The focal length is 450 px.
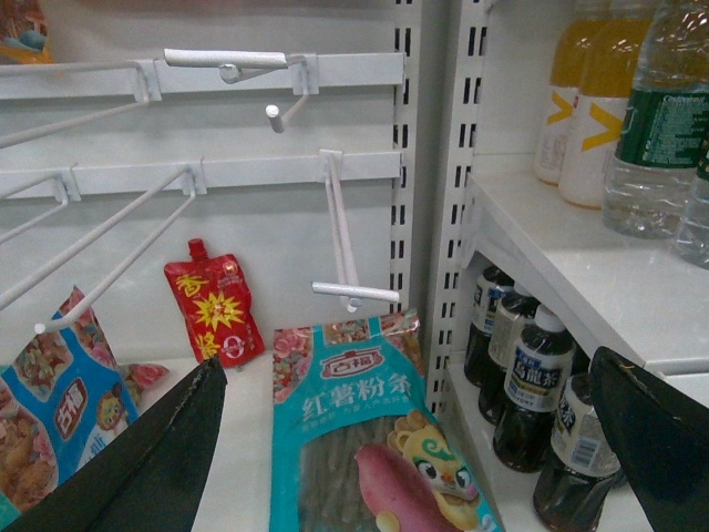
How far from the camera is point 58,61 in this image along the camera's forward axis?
1.380ft

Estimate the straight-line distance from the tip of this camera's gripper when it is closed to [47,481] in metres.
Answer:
0.306

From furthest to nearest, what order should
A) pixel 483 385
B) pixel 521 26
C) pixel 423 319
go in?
pixel 423 319 > pixel 483 385 > pixel 521 26

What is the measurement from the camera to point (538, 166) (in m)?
0.503

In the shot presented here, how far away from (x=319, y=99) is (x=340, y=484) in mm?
390

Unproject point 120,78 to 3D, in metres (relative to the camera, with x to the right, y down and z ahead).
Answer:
(-0.233, -0.191, 0.416)

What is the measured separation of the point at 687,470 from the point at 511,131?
0.507 meters

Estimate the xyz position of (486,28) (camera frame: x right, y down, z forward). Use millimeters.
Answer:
(127, -266, 464)

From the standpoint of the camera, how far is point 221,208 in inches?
20.62

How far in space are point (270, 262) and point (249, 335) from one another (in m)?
0.106

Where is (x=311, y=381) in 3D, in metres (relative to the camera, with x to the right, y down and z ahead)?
(-0.066, 0.125, 0.541)

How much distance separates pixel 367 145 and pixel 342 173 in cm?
4.5

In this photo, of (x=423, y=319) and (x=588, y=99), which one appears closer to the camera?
(x=588, y=99)

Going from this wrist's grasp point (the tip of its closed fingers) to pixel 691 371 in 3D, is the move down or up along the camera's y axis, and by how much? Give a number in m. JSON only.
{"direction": "down", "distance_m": 0.029}

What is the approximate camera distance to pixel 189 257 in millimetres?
553

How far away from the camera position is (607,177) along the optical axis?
1.270 feet

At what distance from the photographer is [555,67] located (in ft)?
1.468

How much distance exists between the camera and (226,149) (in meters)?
0.483

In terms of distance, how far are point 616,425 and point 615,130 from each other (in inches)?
14.77

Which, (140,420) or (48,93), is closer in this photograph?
(140,420)

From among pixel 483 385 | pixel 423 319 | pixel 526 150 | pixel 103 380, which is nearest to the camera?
pixel 103 380

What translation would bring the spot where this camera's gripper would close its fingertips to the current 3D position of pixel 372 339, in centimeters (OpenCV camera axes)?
(0.0, 5.8, 49.7)

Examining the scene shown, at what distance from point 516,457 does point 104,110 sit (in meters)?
0.584

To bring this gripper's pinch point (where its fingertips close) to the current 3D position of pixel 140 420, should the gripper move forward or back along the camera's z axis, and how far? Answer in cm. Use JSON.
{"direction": "back", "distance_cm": 2.3}

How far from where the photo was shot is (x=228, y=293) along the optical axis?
570 mm

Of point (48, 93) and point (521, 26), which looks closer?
point (48, 93)

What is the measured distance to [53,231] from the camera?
50.2cm
